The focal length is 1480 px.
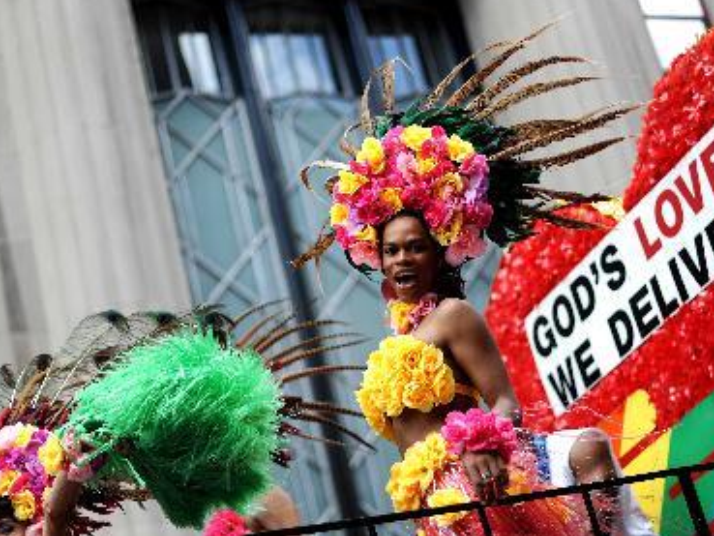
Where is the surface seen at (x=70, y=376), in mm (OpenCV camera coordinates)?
(-1007, 381, 5195)

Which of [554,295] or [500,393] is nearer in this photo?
[500,393]

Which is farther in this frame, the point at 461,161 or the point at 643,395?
the point at 643,395

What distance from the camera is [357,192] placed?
5.14 meters

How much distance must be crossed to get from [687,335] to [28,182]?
17.1 ft

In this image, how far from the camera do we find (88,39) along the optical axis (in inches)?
403

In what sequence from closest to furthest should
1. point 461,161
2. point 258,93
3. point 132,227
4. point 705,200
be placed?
point 461,161 < point 705,200 < point 132,227 < point 258,93

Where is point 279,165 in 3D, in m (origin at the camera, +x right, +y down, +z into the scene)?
(-0.59, -0.78, 11.28)

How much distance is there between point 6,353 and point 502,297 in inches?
141

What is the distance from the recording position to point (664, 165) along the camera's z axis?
662 cm

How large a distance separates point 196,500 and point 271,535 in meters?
1.02

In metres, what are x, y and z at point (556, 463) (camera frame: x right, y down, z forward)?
(0.75, 0.74, 5.57)

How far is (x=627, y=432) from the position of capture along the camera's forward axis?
6.71 metres

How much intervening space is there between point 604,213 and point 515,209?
150 centimetres

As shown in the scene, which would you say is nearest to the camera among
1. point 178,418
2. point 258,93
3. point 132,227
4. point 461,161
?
point 178,418

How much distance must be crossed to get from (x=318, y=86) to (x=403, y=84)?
0.75m

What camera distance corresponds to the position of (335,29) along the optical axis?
1216cm

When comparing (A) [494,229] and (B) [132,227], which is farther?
(B) [132,227]

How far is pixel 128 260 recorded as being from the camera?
959 cm

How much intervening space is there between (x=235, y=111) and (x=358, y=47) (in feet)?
4.06

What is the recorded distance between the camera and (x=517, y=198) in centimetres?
560

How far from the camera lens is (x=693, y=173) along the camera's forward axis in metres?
6.41

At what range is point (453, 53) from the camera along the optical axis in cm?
1253
